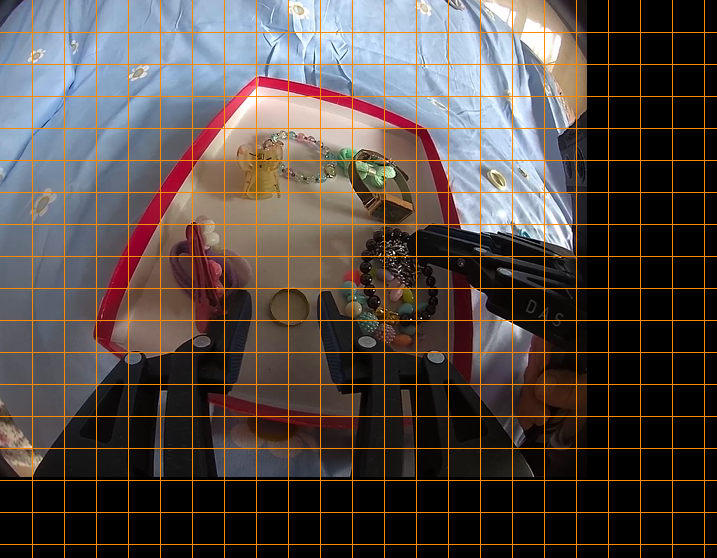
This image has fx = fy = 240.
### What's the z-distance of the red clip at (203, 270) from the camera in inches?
Approximately 4.4 inches

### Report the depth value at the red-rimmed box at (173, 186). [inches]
Approximately 5.4 inches

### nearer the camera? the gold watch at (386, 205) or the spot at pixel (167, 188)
The spot at pixel (167, 188)

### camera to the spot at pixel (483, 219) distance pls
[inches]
Approximately 7.9 inches

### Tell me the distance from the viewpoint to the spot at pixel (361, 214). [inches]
Approximately 6.8 inches

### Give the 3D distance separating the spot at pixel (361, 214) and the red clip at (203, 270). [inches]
Approximately 4.7 inches

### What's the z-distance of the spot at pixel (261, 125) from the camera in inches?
Approximately 8.3 inches

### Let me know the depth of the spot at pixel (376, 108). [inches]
Approximately 9.0 inches

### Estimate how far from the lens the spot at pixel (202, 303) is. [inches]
Approximately 4.3 inches

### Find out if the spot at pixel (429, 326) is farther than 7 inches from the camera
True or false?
False

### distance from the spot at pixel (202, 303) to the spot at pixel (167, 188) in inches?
Approximately 3.0 inches

